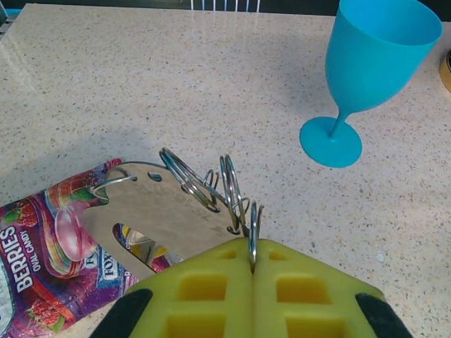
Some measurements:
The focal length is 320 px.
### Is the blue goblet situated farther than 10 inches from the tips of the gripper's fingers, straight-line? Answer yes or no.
no

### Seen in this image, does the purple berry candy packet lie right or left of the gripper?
left

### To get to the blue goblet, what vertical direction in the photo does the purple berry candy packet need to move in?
up

